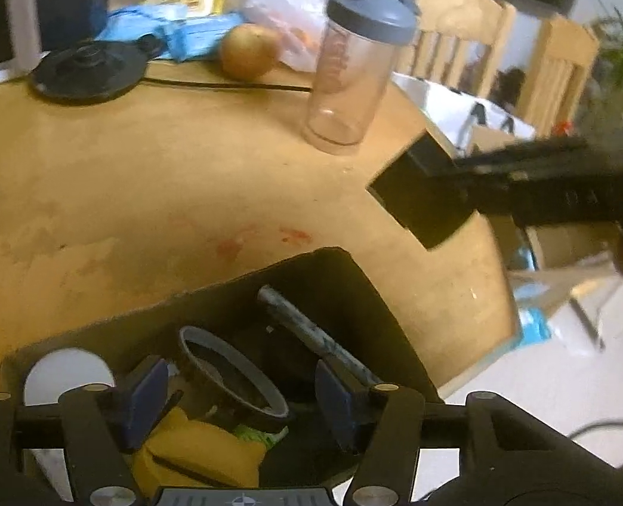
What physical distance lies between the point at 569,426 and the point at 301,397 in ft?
4.64

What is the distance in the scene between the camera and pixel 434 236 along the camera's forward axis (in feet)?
0.69

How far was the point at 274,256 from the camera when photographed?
38.6cm

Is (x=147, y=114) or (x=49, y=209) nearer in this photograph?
(x=49, y=209)

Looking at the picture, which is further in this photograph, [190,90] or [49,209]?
[190,90]

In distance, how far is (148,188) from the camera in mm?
395

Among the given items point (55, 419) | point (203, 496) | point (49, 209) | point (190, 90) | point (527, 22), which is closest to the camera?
point (203, 496)

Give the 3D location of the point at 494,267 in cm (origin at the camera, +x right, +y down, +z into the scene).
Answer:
(20.2, 1.4, 45.9)

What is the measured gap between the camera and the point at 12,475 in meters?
0.05

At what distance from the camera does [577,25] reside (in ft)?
3.10

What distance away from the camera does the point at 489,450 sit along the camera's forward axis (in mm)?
74

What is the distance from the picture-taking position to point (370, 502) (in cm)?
6.0

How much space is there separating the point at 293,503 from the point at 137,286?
0.996 feet

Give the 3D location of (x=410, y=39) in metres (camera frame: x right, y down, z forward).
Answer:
(0.102, -0.205, 0.388)

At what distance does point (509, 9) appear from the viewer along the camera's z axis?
778 millimetres

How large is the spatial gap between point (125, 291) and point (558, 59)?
1163 millimetres

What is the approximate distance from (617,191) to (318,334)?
0.20m

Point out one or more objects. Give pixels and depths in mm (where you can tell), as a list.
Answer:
- black ring (229, 375)
- white disc (68, 375): 209 mm
- open cardboard box (310, 267): 304 mm
- grey stick (310, 330): 279 mm
